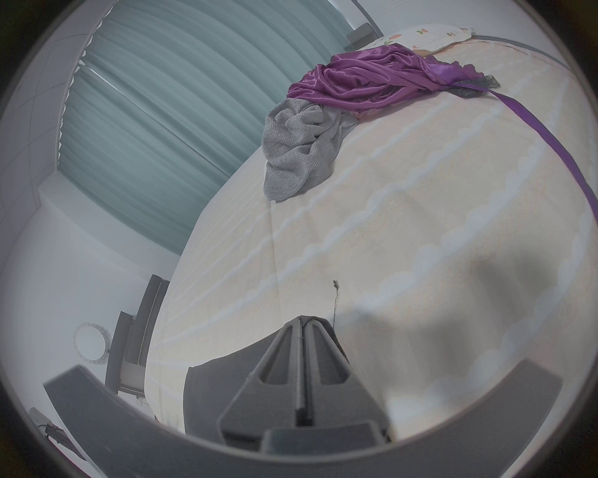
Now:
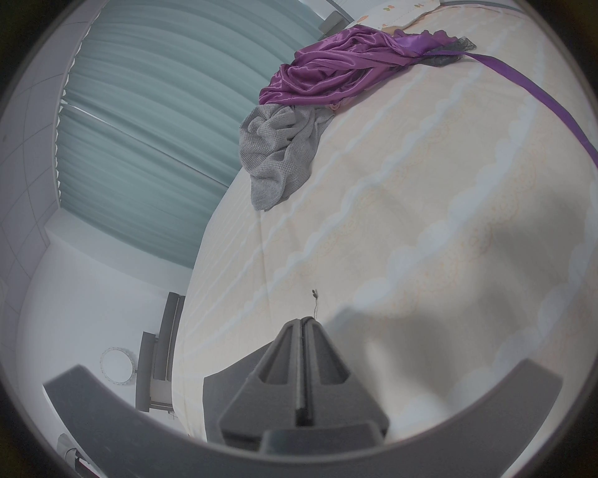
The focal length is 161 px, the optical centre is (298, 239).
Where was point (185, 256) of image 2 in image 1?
[173, 241]
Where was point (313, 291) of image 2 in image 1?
[334, 282]
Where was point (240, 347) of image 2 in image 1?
[238, 336]
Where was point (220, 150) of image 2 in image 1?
[228, 139]
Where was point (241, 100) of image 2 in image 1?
[257, 92]
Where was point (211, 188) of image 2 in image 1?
[213, 175]
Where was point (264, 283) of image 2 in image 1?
[274, 272]
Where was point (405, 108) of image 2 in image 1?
[431, 129]
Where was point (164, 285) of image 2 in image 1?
[148, 267]
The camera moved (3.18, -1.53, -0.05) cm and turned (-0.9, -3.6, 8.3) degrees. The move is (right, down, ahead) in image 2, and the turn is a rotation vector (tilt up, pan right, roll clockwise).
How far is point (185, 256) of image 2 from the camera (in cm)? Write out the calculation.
Match in image 1: (173, 241)
Lens distortion: too large to triangulate
Estimated depth ≈ 209.5 cm
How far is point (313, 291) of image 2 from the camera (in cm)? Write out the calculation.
Match in image 1: (334, 282)
Lens distortion: small
With the camera's turn undone = (334, 282) rotated by (0.9, 3.6, -8.3) degrees = (350, 274)
Shift in x = 350 - 313 = 37 px
Pixels from centre = 350 - 298 = 52 px
Depth = (focal length * move right - pixels from centre * move ahead) / shift = (161 * 3.18 - 52 * (-0.05)) / 37 = (511.98 - (-2.6)) / 37 = 514.58 / 37 = 13.9 cm
